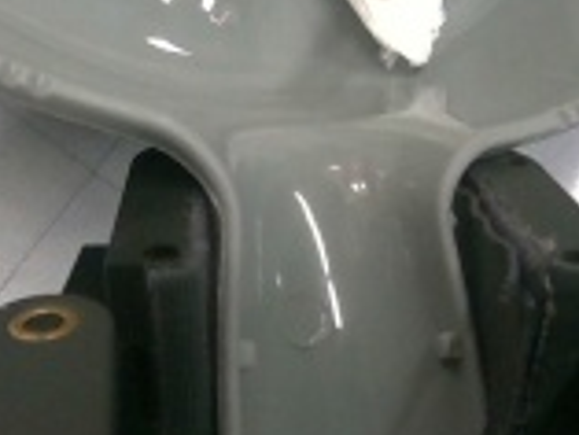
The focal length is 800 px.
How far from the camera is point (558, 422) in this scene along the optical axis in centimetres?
8.4

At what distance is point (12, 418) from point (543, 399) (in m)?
0.053

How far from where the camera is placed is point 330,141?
109 millimetres

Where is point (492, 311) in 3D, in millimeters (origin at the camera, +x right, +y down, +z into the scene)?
(23, 11, 90)

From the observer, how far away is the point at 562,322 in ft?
0.262

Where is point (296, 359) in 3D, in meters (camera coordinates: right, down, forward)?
(0.001, 0.016, 0.091)

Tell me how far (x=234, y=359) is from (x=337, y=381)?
12mm

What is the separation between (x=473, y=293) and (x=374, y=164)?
22 mm

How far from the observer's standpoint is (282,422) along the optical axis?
0.087 metres

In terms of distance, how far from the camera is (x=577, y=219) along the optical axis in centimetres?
8.9

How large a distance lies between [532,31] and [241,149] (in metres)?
0.057

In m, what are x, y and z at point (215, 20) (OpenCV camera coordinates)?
(-0.011, -0.030, 0.126)

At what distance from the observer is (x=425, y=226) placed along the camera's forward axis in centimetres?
10.0

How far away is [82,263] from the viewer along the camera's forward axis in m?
0.093

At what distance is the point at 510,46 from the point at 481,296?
55mm

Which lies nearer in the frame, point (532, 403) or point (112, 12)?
point (532, 403)

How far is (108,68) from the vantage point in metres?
0.112

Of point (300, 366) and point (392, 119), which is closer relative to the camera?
point (300, 366)

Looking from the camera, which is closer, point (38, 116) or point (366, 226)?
point (366, 226)

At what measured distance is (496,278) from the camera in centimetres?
9.0

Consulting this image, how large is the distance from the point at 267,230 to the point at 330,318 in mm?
14
